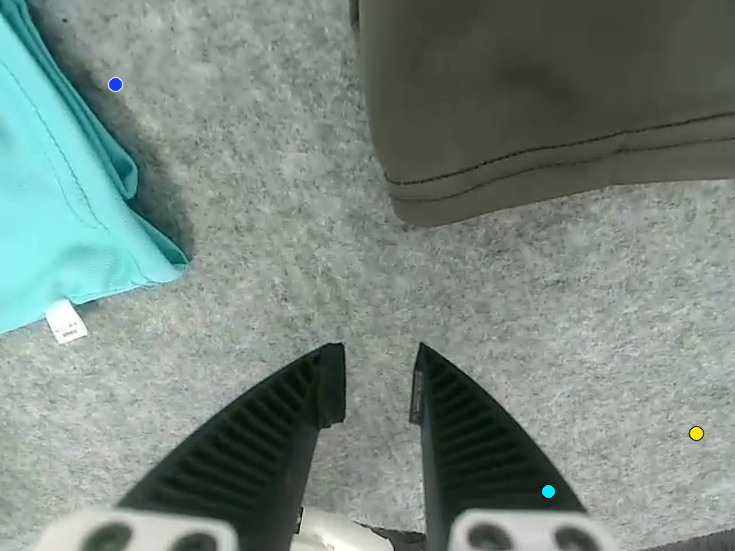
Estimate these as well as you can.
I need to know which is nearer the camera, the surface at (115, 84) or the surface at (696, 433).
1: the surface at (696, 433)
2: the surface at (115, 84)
2
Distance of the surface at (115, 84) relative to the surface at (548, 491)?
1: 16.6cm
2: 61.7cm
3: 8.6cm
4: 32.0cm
1
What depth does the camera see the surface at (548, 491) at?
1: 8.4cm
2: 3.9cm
1
